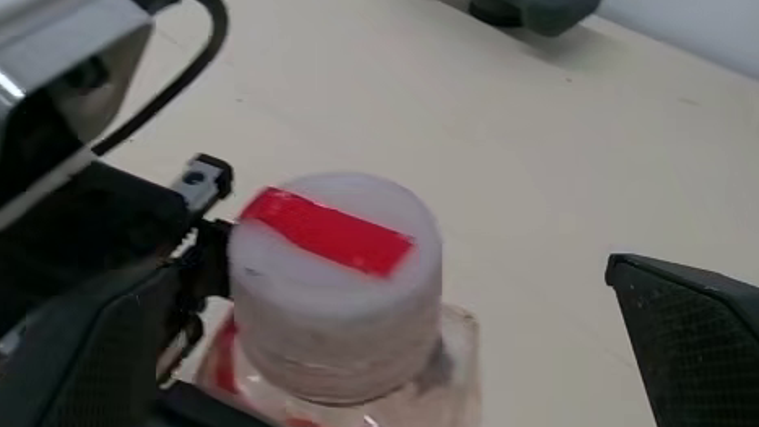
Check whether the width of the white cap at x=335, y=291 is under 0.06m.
Yes.
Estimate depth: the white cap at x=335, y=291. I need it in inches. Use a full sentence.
Measured from the camera, the white cap at x=335, y=291 is 4.3in away.
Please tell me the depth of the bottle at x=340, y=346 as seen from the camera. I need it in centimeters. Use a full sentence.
Seen from the camera, the bottle at x=340, y=346 lies at a depth of 11.0cm.
